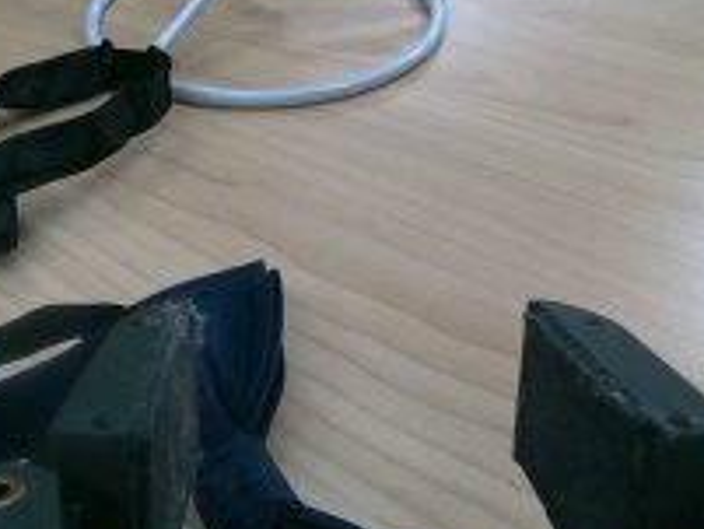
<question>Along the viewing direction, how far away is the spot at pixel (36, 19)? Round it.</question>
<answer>Roughly 30 cm.</answer>
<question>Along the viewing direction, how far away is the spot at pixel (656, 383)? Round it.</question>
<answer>Roughly 8 cm.</answer>
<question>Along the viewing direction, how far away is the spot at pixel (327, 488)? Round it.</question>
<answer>Roughly 15 cm.</answer>
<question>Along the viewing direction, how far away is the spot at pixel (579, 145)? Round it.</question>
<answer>Roughly 24 cm.</answer>
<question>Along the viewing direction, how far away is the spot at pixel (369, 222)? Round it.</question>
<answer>Roughly 21 cm.</answer>
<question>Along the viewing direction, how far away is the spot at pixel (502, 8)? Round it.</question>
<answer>Roughly 31 cm.</answer>
